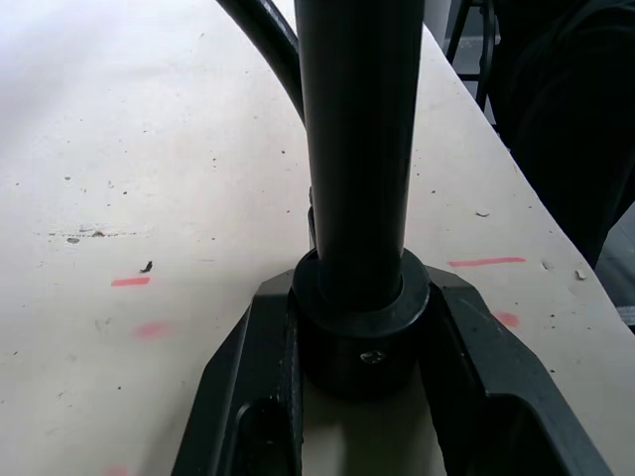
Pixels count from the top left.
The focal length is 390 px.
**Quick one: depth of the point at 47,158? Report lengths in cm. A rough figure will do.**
16 centimetres

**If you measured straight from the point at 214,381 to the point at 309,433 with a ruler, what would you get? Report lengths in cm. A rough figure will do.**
3 centimetres

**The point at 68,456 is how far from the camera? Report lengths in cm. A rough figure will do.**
8 centimetres

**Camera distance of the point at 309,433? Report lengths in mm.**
82 millimetres

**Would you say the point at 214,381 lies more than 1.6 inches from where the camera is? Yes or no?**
Yes

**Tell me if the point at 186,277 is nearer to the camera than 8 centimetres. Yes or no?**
No

